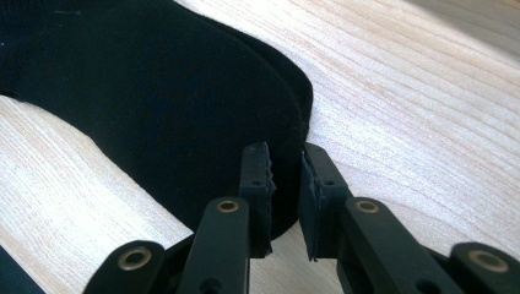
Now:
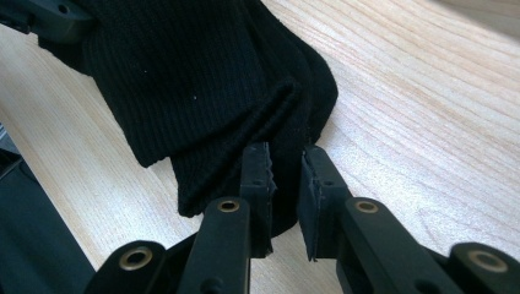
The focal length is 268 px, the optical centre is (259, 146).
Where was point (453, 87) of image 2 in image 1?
[339, 39]
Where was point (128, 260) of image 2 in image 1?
on the gripper
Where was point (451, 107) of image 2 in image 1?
[338, 58]
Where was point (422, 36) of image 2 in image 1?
out of view
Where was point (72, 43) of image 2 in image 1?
moved
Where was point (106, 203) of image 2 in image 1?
[11, 184]
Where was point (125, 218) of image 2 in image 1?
[34, 197]
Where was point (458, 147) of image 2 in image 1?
[343, 96]
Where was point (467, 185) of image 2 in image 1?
[350, 130]
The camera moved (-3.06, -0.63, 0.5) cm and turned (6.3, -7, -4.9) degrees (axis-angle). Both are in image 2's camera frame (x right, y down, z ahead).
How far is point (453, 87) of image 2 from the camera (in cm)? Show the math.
Same point in image 1: (339, 39)
Lens distortion: small
Without the rotation = (339, 39) rotated by (-6.3, 7, 4.9) degrees = (380, 76)
Parallax in x = 380 - 453 = -73 px
Pixels from centre = 380 - 259 = 121 px
Depth = (focal length * move right - pixels from centre * move ahead) / parallax = (268 * (-3.06) - 121 * 0.5) / (-73) = (-820.08 - 60.5) / (-73) = -880.58 / (-73) = 12.1 cm
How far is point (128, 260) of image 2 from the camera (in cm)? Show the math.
Same point in image 1: it moves with the camera, so can't triangulate
Depth by eye ~ 5.0 cm
